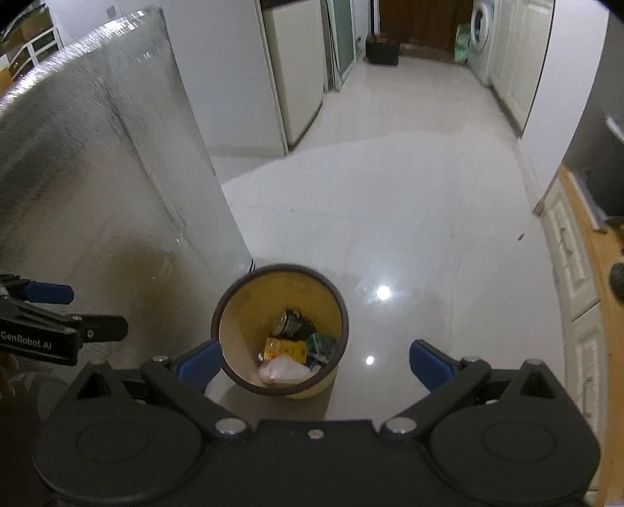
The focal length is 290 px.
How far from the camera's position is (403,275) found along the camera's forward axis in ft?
2.700

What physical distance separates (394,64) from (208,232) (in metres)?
2.075

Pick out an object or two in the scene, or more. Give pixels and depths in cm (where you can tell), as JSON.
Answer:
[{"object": "white fridge", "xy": [281, 85], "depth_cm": 93.0}, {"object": "white plastic bag", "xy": [284, 370], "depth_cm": 59.2}, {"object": "dark can", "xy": [288, 323], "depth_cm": 65.3}, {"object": "yellow packet", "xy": [284, 349], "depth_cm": 65.5}, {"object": "tall silvery textured panel", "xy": [97, 194], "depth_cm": 29.5}, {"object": "washing machine", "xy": [481, 35]}]

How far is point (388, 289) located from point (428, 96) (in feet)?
4.503

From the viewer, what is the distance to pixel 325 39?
3.951 feet

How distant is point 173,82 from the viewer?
1.215 ft

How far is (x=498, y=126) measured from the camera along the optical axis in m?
1.258

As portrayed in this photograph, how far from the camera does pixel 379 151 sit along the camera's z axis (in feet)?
3.768

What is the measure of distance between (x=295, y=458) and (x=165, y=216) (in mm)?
491

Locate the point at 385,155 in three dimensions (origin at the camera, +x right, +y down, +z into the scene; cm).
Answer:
(27.6, -47.9, 112.9)

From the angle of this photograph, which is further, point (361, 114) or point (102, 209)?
point (361, 114)

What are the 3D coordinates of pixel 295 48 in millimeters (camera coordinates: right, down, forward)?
(-93, -891, 918)

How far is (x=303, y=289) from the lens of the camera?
60.1cm

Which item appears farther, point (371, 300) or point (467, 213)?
point (467, 213)

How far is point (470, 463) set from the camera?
0.040 m

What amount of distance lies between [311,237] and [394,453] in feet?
2.927

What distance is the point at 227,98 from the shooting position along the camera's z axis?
964 mm

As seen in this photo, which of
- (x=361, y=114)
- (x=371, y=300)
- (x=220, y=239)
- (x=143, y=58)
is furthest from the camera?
(x=361, y=114)
